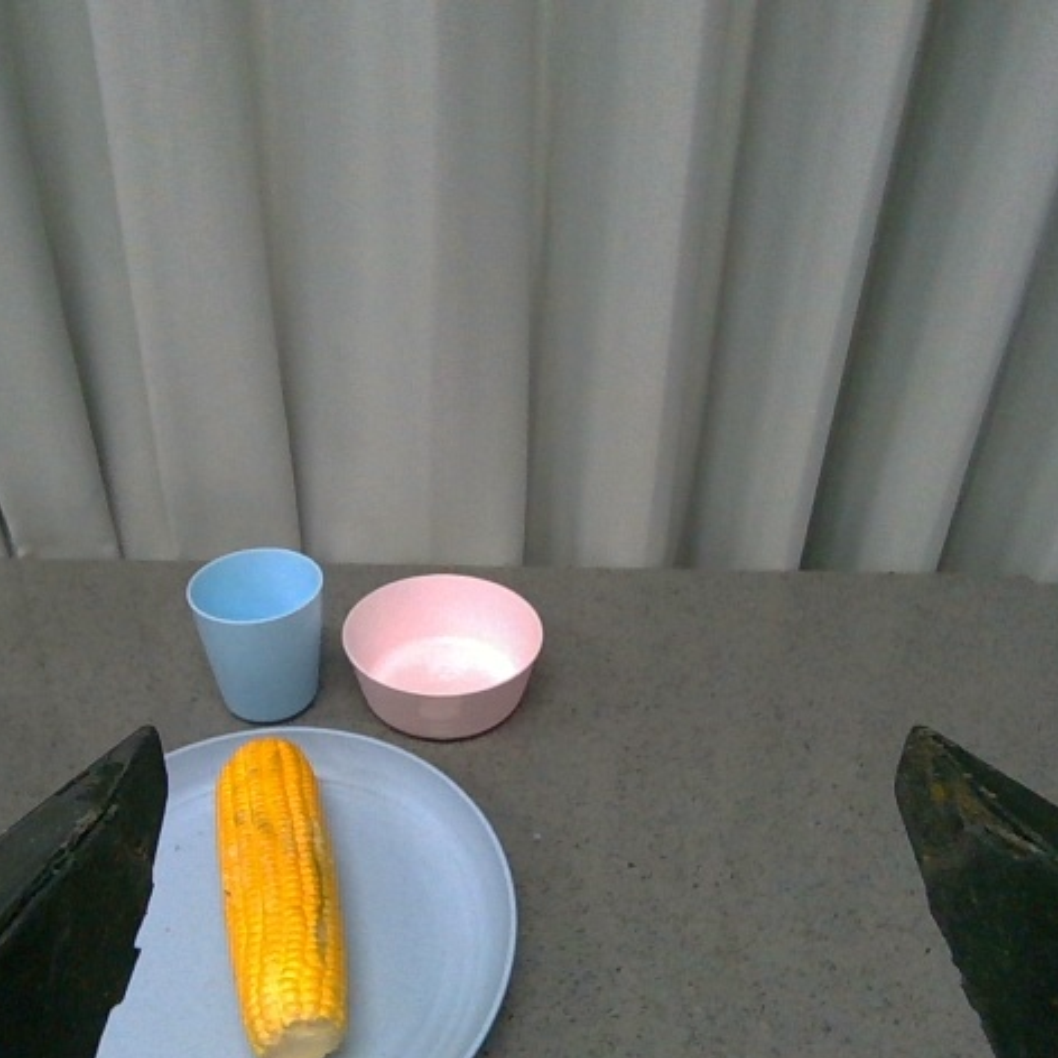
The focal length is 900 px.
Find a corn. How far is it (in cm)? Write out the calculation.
Position in the image: (279, 893)
Edges: (226, 911), (339, 896)
Apparent size = sqrt((339 - 226)^2 + (911 - 896)^2) = 114 px
Actual size ≈ 4.8 cm
Depth = focal length * actual size / apparent size = 900 * 4.8 / 114 = 37.9 cm
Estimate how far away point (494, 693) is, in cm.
49.9
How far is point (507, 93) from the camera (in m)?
0.529
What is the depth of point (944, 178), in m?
0.554
